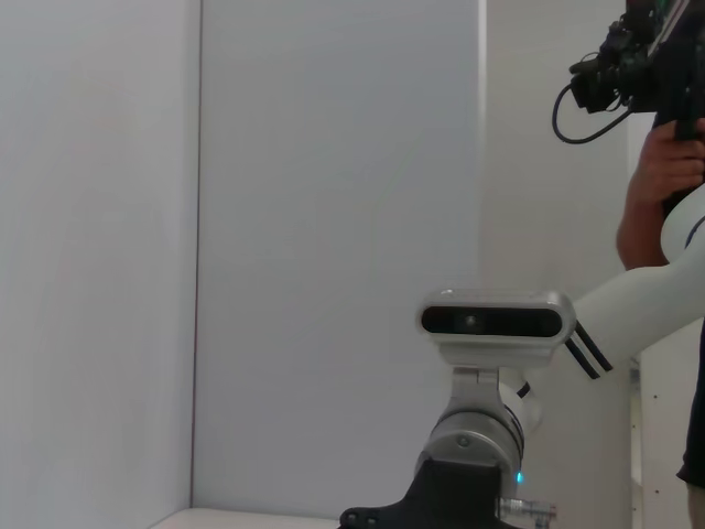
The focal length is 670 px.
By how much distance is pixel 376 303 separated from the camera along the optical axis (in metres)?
0.83

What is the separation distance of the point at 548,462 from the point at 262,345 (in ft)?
3.23

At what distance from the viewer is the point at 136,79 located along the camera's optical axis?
2.383ft

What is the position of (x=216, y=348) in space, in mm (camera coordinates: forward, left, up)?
(861, 165, -104)

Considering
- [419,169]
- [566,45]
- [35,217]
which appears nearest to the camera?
[35,217]

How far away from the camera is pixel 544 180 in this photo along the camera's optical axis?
1516 mm

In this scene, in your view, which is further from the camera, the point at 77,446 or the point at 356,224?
the point at 356,224

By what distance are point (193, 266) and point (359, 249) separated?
0.710 feet

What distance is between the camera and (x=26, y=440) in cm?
58.4

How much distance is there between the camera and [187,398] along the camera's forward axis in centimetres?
86.3

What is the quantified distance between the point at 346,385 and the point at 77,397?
32.0 centimetres

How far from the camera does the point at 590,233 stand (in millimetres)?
1512

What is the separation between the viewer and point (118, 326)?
2.328 feet

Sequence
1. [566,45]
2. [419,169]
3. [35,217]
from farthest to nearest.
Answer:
[566,45] → [419,169] → [35,217]

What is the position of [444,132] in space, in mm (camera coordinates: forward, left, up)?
(813, -120, 163)

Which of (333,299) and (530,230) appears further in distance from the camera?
(530,230)

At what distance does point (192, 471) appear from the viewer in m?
0.87

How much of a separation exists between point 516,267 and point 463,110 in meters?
0.79

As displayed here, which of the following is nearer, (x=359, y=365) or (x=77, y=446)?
(x=77, y=446)

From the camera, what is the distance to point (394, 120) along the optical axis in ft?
2.70

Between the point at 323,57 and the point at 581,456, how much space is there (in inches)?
45.63

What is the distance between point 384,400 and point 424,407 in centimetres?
4.9

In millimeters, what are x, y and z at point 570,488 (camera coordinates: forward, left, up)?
(1564, -519, -512)
